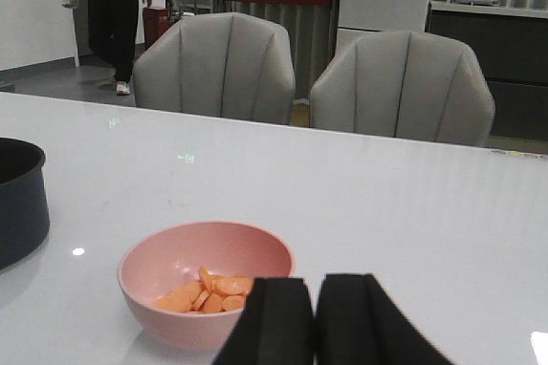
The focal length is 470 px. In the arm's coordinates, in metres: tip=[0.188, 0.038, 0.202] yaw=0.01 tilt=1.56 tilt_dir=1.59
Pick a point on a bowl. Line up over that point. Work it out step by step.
Bowl: pixel (24, 212)
Going straight down, the gripper lands: below the picture
Offset right in the picture ~ -0.265 m
Offset up in the picture ~ 0.305 m
Picture right, in the arm's axes = (cos(yaw), sin(yaw)) = (cos(0.01), sin(0.01)) = (1.000, 0.010)
Picture up, in the arm's axes = (-sin(yaw), cos(yaw)) = (-0.010, 1.000)
Move = offset right * picture right + offset up * picture up = -0.265 * (1.000, 0.010) + 0.305 * (-0.010, 1.000) = (-0.268, 0.302) m
Goal = tip + move = (0.188, 0.038) + (-0.268, 0.302) = (-0.080, 0.340) m
Length of the move = sqrt((-0.268)**2 + 0.302**2) = 0.404 m
Lined up before moving (within 0.02 m)? 0.404 >= 0.02, so no
